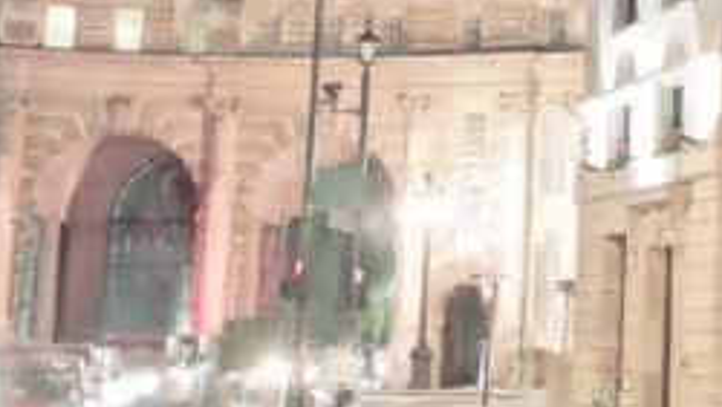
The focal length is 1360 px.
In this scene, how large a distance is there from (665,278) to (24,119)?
28729mm

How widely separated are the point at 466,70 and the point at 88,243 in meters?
17.1

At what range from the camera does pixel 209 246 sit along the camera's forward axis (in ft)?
167

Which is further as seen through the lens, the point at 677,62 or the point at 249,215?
the point at 249,215

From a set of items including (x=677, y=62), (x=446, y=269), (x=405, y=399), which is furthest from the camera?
(x=446, y=269)

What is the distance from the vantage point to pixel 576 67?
159ft

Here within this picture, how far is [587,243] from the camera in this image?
111ft

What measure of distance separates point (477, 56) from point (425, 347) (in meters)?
10.6

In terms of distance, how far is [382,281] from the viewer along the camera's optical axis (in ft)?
174

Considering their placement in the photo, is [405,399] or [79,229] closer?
[405,399]

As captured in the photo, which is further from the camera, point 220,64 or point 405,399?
point 220,64

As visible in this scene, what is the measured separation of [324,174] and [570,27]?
408 inches

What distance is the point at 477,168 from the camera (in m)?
49.7

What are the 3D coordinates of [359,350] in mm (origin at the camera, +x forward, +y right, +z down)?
(45589, -79, 4889)

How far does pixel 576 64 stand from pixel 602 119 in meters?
15.1

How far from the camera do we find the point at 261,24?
5226 centimetres

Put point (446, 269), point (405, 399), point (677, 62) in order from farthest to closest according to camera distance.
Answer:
point (446, 269), point (405, 399), point (677, 62)

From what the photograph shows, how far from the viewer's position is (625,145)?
32815 millimetres

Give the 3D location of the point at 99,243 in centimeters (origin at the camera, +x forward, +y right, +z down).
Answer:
(5559, -1078, 167)

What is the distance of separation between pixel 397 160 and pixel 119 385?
61.9 ft

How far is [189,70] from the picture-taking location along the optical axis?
170 ft

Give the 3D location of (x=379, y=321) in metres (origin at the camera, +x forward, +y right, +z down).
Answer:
(52.13, 0.67, 4.49)

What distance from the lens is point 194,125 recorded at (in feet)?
171
